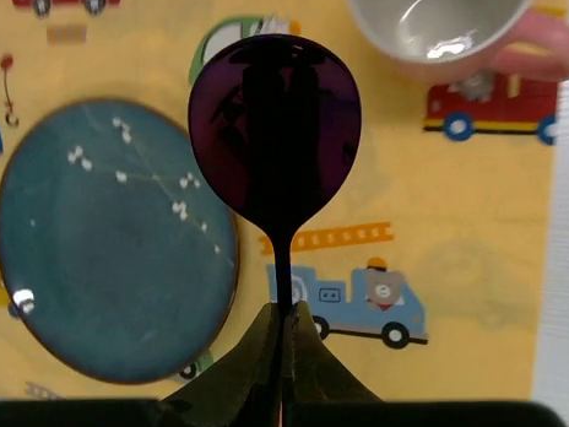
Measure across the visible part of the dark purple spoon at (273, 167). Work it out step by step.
Actual span ≈ 3.8 cm
Endpoints: (189, 130), (334, 194)
Apparent span = sqrt((334 - 189)^2 + (194 - 130)^2) = 158 px
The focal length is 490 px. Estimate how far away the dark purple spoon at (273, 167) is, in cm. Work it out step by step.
Distance = focal length * actual span / apparent span = 490 * 3.8 / 158 = 11.8 cm
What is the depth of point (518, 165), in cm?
29.7
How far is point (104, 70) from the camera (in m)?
0.367
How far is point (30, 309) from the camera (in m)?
0.389
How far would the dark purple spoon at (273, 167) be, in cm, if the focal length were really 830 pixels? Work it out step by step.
Distance = focal length * actual span / apparent span = 830 * 3.8 / 158 = 20.0 cm
